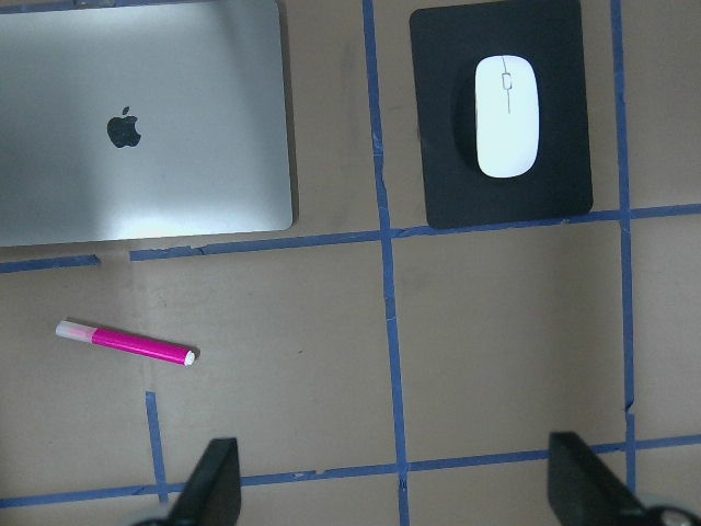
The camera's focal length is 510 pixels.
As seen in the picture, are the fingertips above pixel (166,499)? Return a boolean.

True.

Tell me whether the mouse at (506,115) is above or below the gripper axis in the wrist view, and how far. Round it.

Go 16 centimetres up.

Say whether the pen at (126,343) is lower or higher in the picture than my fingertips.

In the picture, the pen at (126,343) appears higher than the fingertips.

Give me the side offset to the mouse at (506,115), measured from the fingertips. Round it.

It's 13 centimetres to the right.

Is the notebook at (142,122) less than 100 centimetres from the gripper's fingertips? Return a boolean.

True

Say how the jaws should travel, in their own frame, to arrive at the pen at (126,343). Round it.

The gripper should go 23 centimetres to the left, 6 centimetres down and 33 centimetres forward.

